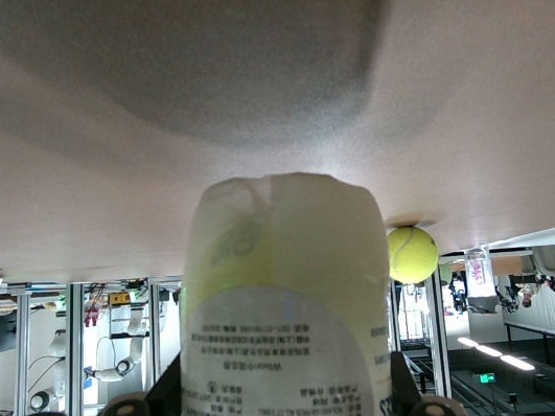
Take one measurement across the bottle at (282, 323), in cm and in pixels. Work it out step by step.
True size ~ 6.4 cm
Edges: (182, 323), (386, 323)
Size in pixels = 386 - 182 = 204 px
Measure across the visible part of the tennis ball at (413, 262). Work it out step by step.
True size ~ 6.5 cm
Edges: (411, 227), (415, 282)
Size in pixels = sqrt((415 - 411)**2 + (282 - 227)**2) = 55 px
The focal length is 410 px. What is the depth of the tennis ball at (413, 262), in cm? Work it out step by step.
Distance from the camera = focal length * true size / size in pixels = 410 * 6.5 / 55 = 48.5 cm
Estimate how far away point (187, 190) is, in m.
0.24
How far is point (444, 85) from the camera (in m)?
0.13
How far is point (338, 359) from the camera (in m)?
0.12
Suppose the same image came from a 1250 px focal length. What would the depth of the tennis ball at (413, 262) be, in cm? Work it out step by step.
Distance from the camera = focal length * true size / size in pixels = 1250 * 6.5 / 55 = 147.7 cm
